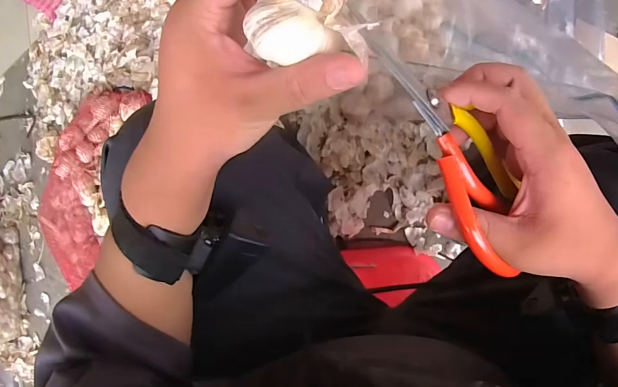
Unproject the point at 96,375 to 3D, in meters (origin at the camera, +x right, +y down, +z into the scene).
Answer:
(-0.151, 0.114, 0.214)

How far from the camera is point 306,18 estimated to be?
15.1cm

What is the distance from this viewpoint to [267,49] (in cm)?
15.8

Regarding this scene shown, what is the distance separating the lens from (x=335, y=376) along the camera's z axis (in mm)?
255

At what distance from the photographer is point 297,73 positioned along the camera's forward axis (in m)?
0.158

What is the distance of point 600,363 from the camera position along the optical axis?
23.1cm

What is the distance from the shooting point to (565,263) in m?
0.180

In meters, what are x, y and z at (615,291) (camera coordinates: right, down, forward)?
(0.187, 0.059, 0.180)

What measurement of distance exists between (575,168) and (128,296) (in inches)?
10.93

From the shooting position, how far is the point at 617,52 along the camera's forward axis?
635 millimetres

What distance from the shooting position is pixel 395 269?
68.6 centimetres

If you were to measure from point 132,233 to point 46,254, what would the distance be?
0.874 metres

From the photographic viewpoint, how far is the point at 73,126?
2.396ft

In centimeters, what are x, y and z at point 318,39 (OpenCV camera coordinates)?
(0.2, -6.5, 15.6)
